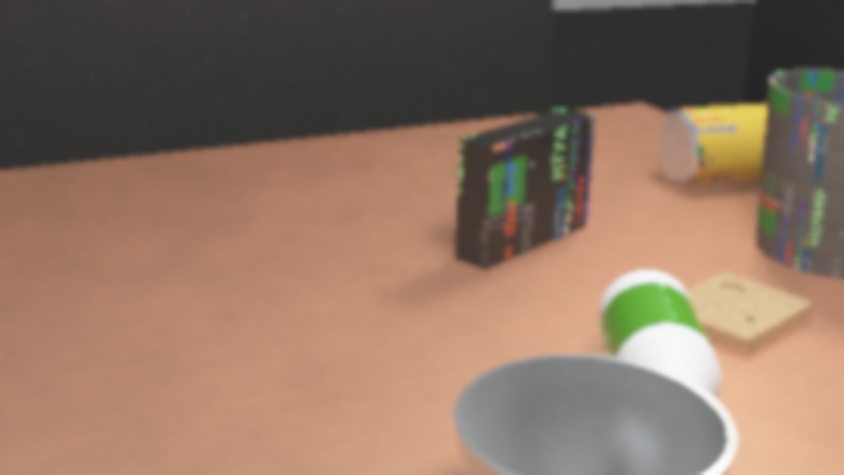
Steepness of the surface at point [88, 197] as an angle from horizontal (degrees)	0
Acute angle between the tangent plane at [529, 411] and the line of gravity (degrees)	22
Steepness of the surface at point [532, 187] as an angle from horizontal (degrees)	90
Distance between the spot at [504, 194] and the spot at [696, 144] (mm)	245
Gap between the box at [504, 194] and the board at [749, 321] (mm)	127
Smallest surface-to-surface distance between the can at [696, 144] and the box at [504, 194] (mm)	133
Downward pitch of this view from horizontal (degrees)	22
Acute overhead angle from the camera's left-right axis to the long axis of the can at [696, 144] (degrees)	19
